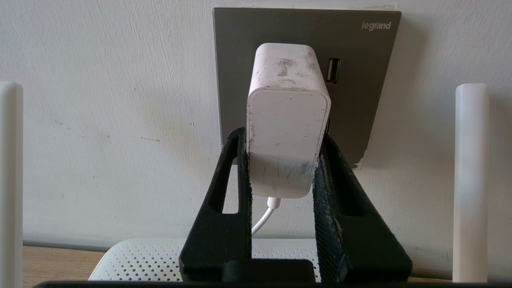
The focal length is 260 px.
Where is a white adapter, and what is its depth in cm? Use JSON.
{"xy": [289, 100], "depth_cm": 9.8}
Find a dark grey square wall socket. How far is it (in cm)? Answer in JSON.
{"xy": [349, 35], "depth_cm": 13.0}
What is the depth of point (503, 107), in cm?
14.8
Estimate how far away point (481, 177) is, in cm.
13.1
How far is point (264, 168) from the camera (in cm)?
11.8
